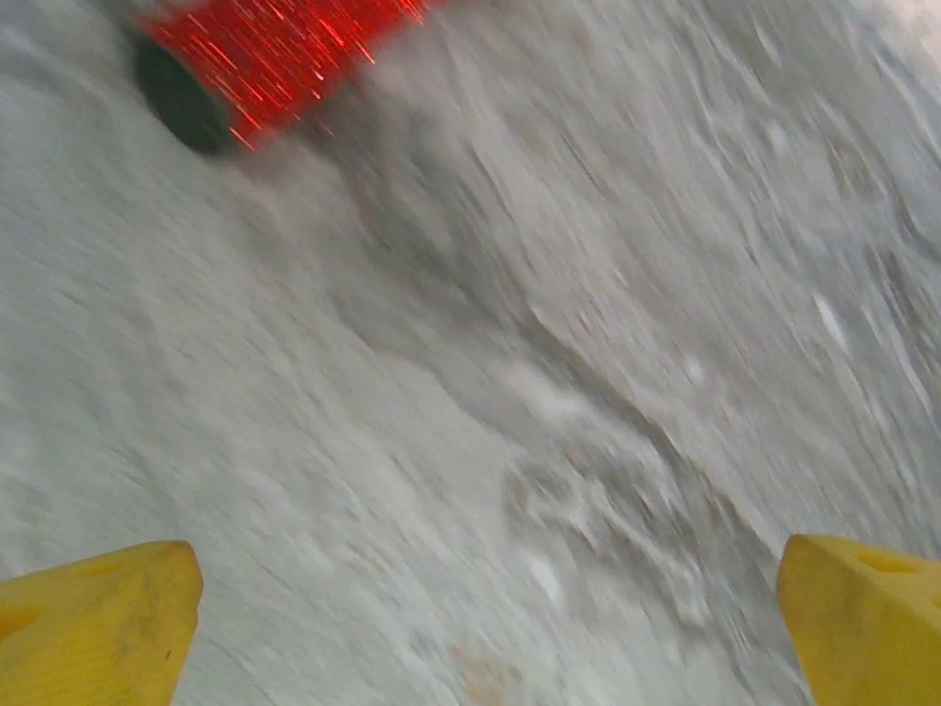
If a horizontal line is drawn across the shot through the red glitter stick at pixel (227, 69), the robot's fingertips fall below it.
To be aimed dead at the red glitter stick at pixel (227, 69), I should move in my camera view up.
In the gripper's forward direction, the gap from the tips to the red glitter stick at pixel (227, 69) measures 4.1 in.
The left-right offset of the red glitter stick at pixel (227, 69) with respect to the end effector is 2.8 in to the left.
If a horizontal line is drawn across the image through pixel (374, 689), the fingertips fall above it.
